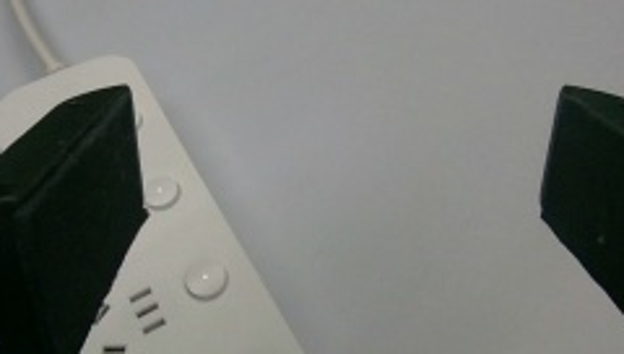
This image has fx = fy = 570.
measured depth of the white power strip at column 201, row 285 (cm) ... 20
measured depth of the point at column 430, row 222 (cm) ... 25
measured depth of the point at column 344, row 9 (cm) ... 34
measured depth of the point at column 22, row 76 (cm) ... 30
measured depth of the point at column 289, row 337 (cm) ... 19
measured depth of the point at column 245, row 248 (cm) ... 25
